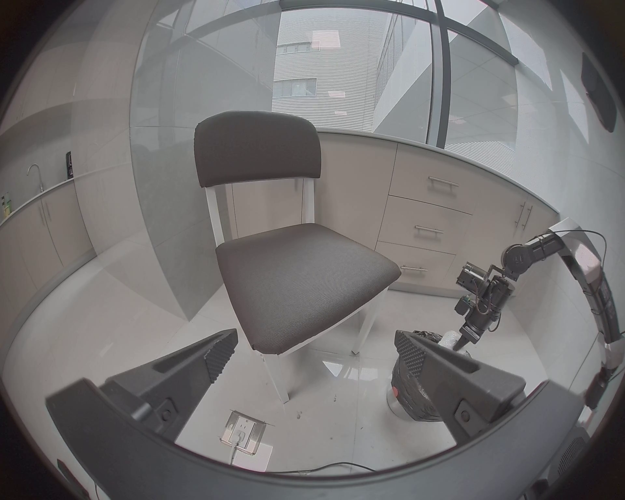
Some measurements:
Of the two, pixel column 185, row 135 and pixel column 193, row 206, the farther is pixel column 193, row 206.
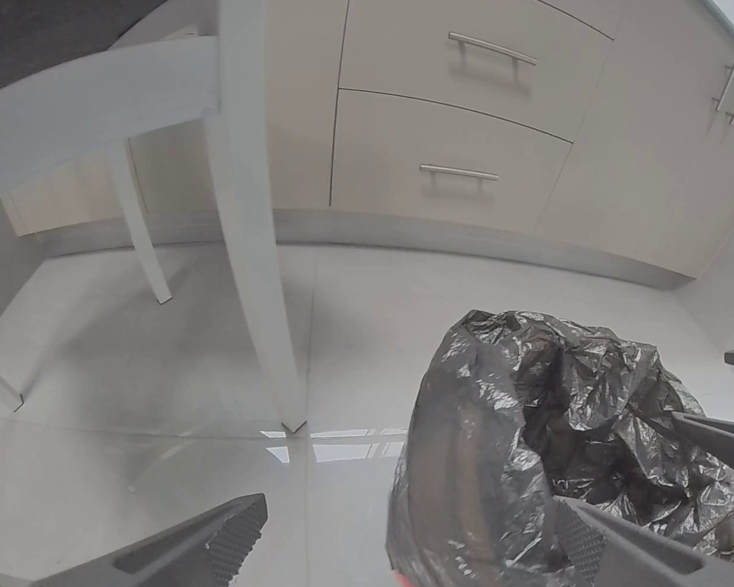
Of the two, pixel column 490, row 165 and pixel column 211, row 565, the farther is pixel column 490, row 165.
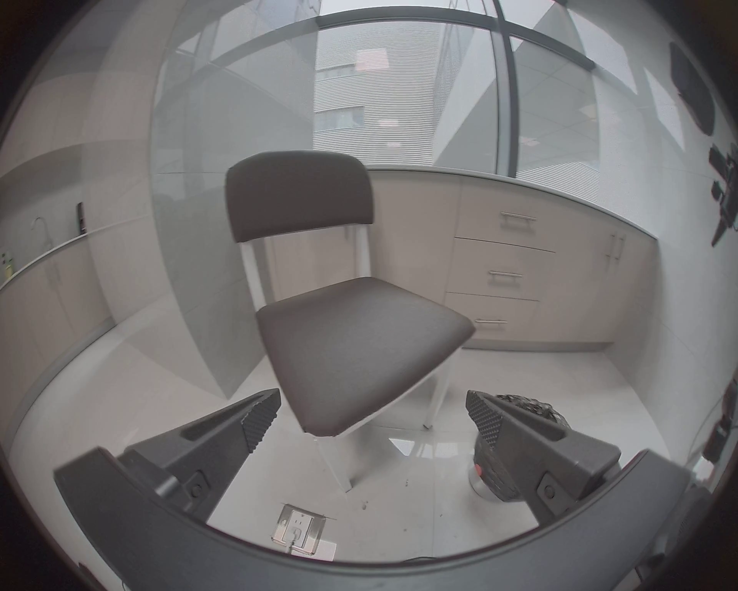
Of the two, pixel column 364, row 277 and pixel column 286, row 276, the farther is pixel column 286, row 276.
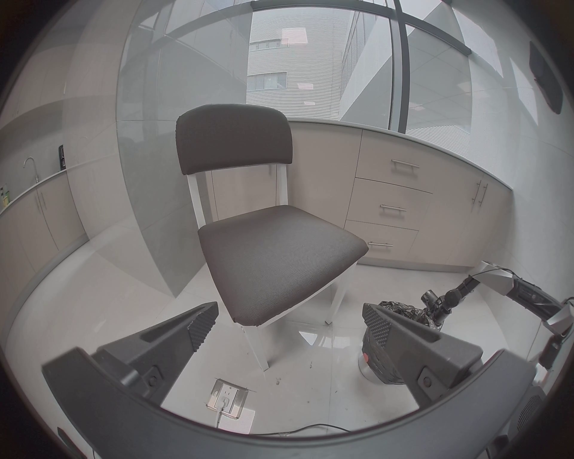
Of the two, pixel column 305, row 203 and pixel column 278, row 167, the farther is pixel column 305, row 203.
